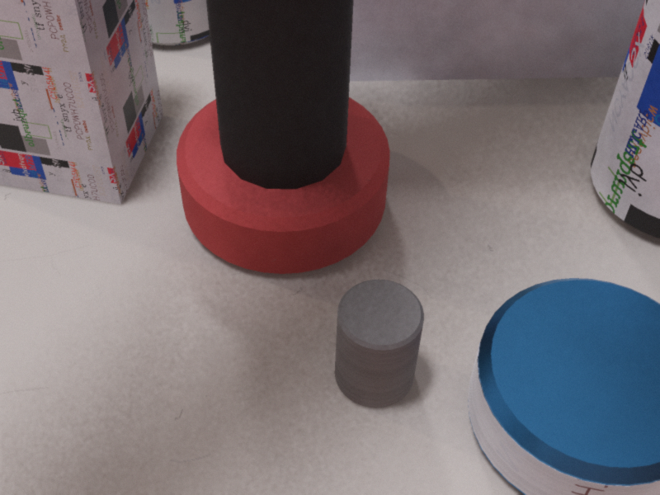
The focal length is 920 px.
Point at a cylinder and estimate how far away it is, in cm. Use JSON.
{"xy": [377, 342], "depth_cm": 31.8}
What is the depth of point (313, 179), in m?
0.37
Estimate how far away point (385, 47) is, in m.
0.46
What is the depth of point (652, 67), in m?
0.35
